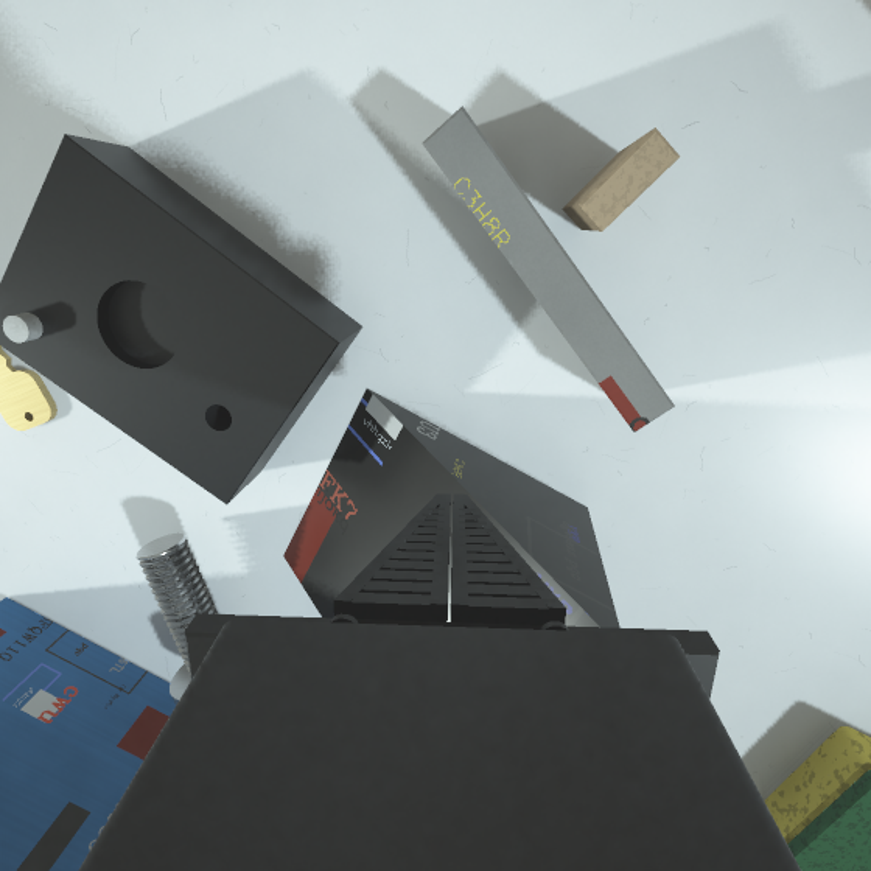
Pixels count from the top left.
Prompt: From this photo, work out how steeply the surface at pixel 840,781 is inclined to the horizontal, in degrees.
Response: 84 deg.

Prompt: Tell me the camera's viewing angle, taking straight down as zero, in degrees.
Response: 21 deg.

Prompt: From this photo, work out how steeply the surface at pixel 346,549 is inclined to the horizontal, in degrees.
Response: 41 deg.

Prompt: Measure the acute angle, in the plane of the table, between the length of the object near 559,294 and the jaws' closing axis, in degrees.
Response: 50 deg.

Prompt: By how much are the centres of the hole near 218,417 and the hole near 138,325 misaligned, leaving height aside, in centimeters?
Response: 4 centimetres.

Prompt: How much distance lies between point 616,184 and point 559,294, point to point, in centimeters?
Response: 3 centimetres.

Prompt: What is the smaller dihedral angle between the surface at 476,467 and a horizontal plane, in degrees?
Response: 90 deg.

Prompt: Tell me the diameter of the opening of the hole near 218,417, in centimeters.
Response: 1 centimetre.

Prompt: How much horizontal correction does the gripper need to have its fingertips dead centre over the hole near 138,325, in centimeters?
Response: 12 centimetres.

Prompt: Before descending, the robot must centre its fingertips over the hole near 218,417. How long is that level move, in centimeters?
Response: 8 centimetres.

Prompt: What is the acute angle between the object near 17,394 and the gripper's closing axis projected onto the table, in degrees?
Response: 68 deg.

